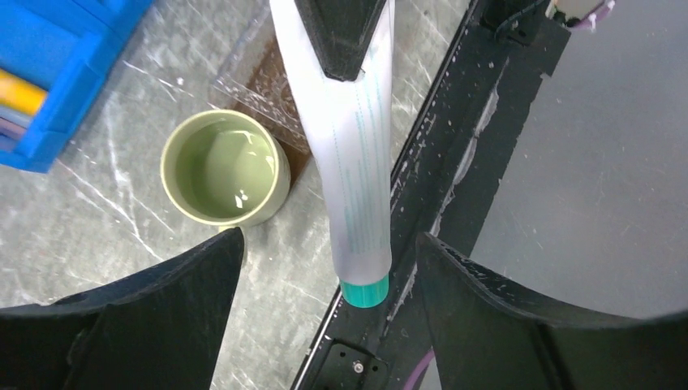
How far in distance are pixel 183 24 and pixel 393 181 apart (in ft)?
0.961

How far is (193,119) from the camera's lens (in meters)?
0.271

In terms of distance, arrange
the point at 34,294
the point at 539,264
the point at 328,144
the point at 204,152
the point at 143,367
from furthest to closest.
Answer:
1. the point at 539,264
2. the point at 34,294
3. the point at 204,152
4. the point at 328,144
5. the point at 143,367

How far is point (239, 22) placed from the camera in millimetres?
392

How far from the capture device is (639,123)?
0.447 m

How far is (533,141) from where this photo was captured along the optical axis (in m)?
0.426

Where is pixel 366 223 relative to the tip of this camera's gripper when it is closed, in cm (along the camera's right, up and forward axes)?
(1.6, 0.6, 0.8)

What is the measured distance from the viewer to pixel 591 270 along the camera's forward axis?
16.95 inches

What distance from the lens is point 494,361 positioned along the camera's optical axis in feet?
0.243

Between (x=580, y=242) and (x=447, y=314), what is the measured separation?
418 millimetres

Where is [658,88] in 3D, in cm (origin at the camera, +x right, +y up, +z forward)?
(41.2, 14.2, 45.3)

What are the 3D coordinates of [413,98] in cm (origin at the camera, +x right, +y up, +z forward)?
(8.3, 11.6, 41.4)

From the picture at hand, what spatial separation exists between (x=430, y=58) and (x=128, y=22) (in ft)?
1.075

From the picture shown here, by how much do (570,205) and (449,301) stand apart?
0.412 m

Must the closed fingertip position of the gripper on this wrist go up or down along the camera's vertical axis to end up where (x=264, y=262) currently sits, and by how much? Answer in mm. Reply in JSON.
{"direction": "down", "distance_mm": 54}

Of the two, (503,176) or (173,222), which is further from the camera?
(503,176)

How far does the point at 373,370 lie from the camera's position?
38.9cm

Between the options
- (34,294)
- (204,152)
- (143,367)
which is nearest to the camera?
(143,367)

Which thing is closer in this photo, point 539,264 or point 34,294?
point 34,294

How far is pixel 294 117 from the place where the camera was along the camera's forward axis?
288 millimetres

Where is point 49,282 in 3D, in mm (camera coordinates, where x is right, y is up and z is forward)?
(-304, -88, 358)

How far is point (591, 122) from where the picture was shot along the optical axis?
43.8 cm

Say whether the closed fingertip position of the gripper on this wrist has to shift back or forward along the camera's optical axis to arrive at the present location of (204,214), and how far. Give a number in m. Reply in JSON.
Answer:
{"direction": "forward", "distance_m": 0.134}

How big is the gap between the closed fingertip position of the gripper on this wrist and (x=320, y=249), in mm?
249

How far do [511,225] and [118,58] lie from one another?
48.3 cm

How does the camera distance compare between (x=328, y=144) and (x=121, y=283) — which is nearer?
(x=121, y=283)

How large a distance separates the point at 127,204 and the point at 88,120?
9.8cm
